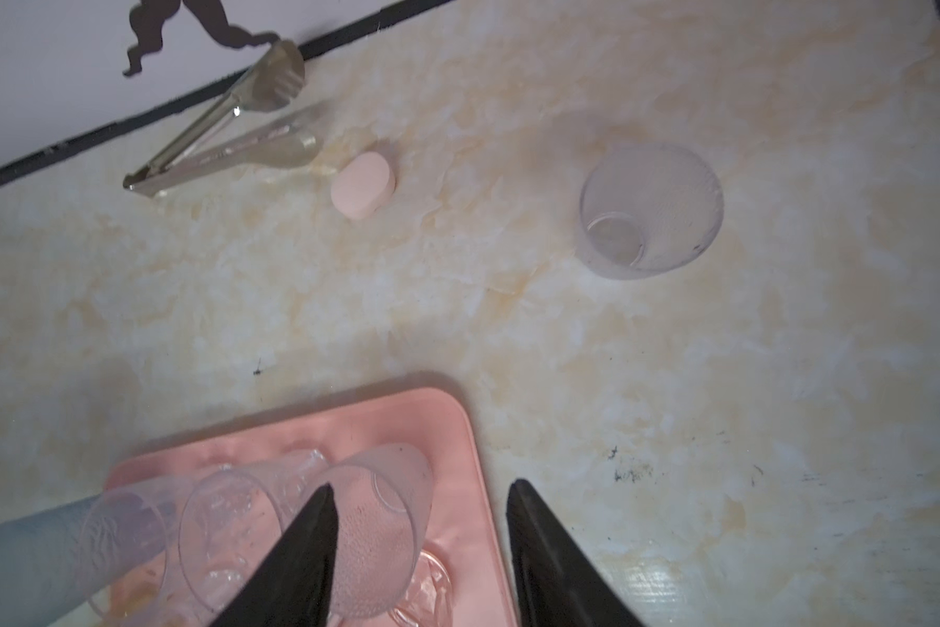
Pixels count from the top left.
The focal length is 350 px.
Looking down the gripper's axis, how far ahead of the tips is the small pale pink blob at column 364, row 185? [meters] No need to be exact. 0.26 meters
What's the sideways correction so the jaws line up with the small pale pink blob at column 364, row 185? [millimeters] left 47 millimeters
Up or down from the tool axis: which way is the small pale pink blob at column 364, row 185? up
